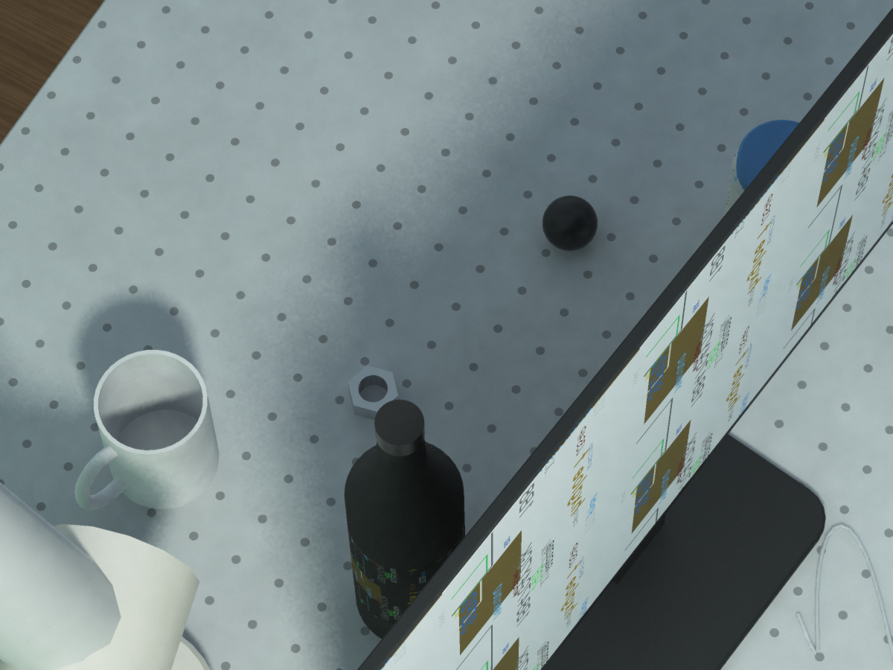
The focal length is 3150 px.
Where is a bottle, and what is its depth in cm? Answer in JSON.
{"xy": [400, 515], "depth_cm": 196.1}
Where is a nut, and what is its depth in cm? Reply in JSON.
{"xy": [367, 380], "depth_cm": 222.3}
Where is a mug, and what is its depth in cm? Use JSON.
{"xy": [152, 433], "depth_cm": 221.4}
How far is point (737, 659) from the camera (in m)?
2.144
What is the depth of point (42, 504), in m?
2.197
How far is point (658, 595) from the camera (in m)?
2.153
